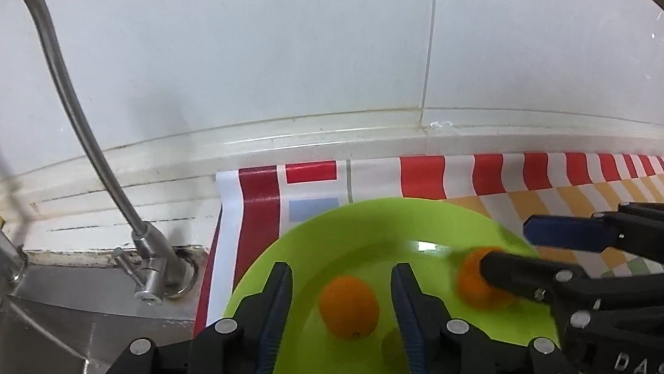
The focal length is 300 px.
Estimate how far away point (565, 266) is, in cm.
9.2
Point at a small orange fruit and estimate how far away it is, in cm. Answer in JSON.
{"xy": [348, 306], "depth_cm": 14.7}
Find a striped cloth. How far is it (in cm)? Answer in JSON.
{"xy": [265, 201], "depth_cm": 24.4}
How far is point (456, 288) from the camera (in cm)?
17.5
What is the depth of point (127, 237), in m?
0.223
